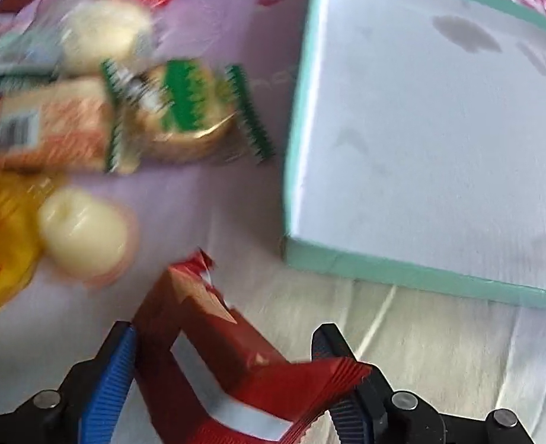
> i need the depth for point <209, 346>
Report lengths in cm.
Measured from the camera, point <209, 346> is 8.9 cm away.
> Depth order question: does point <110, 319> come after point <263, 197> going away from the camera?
no
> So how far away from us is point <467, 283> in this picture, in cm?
Seen from the camera, point <467, 283> lies at a depth of 13.0 cm.
